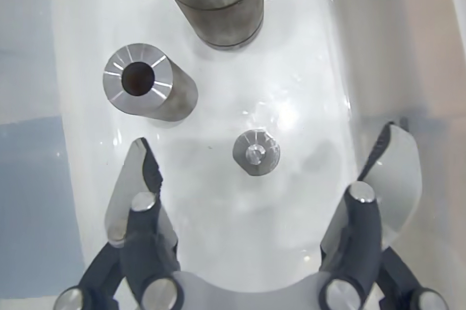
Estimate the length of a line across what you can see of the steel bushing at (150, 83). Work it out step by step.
Physical size ≈ 3.6 cm
Edge pixels: (124, 112), (172, 61)
Size in pixels = √((172 - 124)² + (112 - 61)²) = 70 px
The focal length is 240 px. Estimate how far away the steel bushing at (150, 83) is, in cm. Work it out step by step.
Distance from the camera = focal length · physical size / size in pixels = 240 · 3.6 / 70 = 12.3 cm
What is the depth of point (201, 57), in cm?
17.6
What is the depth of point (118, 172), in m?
0.173
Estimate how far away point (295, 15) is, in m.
0.175
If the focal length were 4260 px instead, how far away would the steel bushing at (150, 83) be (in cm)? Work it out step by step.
Distance from the camera = focal length · physical size / size in pixels = 4260 · 3.6 / 70 = 219.1 cm
